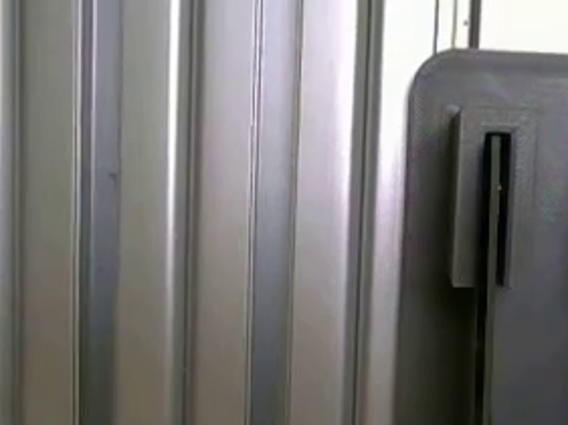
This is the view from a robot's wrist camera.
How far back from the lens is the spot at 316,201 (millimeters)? About 183 millimeters.
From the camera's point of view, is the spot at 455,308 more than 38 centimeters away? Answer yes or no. No.
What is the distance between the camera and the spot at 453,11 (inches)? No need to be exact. About 7 inches.
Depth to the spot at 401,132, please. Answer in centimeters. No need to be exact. About 18 centimeters.
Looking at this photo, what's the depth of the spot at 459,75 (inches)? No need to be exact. About 7 inches.
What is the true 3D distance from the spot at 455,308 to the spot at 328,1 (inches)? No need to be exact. About 3 inches.
